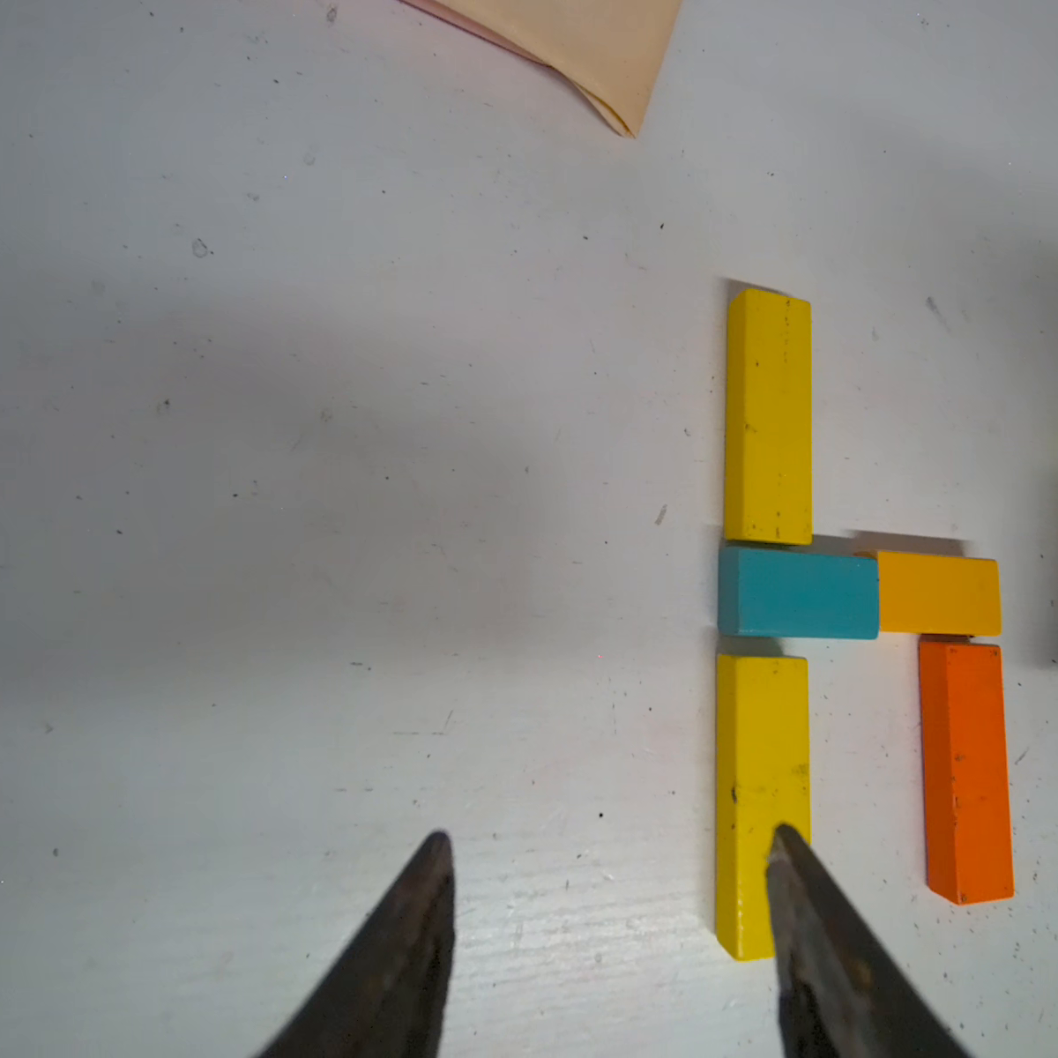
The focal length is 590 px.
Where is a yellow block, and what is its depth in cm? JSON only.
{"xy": [759, 689], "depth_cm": 20.6}
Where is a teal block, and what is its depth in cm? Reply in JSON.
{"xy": [788, 592], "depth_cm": 21.3}
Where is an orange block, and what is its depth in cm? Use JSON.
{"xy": [964, 740], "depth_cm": 23.0}
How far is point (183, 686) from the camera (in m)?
0.17
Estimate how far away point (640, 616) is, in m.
0.21
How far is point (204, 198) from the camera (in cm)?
18.6
